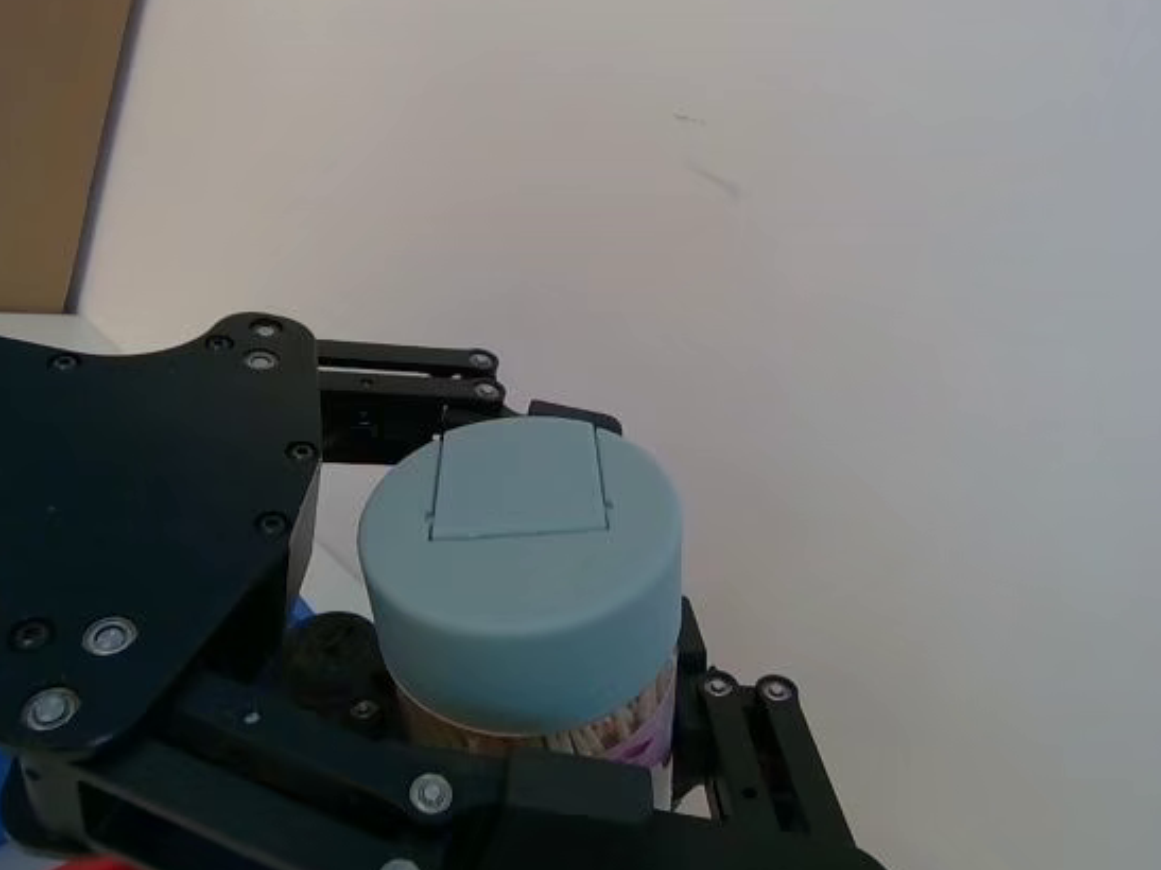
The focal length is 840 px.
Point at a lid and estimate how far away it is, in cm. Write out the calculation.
Pixel: (523, 537)
Edges: (366, 576), (680, 576)
Size in pixels = 680 - 366 = 314 px
Real size ≈ 4.1 cm
Depth = focal length · real size / size in pixels = 840 · 4.1 / 314 = 11.0 cm
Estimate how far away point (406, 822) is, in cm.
9.7
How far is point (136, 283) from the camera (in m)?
0.765
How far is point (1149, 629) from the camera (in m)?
0.334
